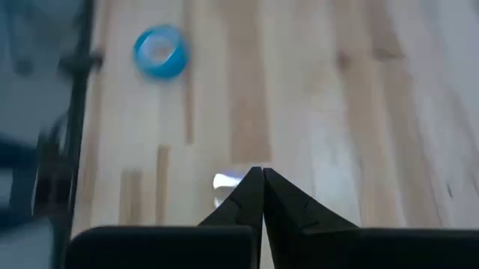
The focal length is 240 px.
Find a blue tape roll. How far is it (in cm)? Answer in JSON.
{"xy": [160, 49], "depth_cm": 29.4}
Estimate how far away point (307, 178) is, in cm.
26.7
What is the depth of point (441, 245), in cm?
3.6
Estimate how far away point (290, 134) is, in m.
0.280
